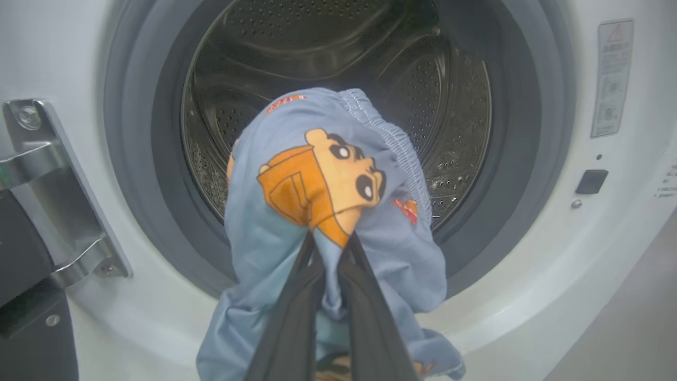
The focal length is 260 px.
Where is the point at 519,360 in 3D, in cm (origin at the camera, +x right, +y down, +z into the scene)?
(23.2, 21.7, 31.0)

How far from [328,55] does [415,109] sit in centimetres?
19.6

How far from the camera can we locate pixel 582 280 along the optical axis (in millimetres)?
245

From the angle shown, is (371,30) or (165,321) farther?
(371,30)

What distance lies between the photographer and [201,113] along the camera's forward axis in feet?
1.564

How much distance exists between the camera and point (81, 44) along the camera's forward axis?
0.138 meters

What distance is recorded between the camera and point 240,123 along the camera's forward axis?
1.640 ft

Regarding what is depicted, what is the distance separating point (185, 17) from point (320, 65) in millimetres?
360

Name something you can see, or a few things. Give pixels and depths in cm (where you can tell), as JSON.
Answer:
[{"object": "steel hinge", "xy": [53, 185], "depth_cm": 15.9}, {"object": "washing machine door", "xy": [23, 254]}]

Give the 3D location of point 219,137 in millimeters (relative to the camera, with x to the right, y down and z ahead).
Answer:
(-228, -100, 497)

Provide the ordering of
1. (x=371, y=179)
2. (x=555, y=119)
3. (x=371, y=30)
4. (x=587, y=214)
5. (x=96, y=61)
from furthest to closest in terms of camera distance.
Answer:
(x=371, y=30), (x=587, y=214), (x=555, y=119), (x=96, y=61), (x=371, y=179)

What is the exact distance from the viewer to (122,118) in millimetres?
156

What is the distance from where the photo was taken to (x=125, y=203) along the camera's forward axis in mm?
182

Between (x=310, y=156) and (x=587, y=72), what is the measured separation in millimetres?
212

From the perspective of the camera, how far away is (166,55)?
0.145 meters

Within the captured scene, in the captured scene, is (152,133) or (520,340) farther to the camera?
(520,340)

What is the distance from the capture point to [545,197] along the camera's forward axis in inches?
8.48

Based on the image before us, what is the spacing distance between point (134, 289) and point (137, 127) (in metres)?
0.149
